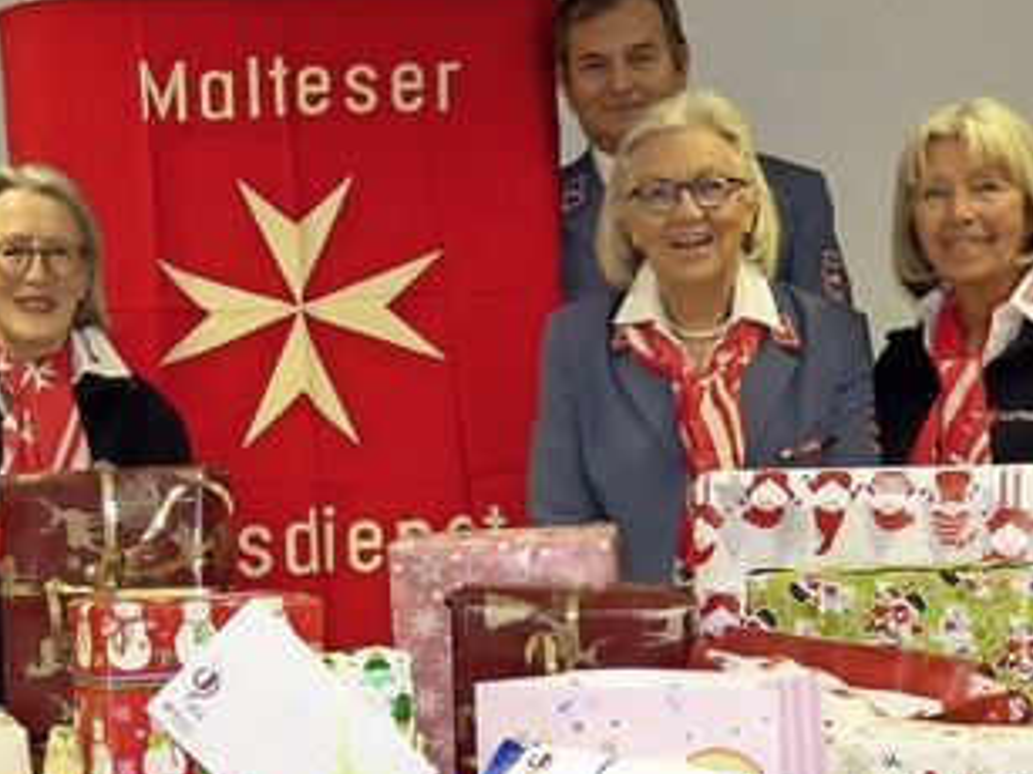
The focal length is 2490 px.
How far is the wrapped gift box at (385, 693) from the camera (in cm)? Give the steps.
Edges: (323, 655), (421, 744)
Real span ≈ 12.2 cm
Apparent span = √((421 − 323)² + (744 − 655)²) = 132 px
Depth = focal length × real span / apparent span = 2490 × 12.2 / 132 = 230.1 cm
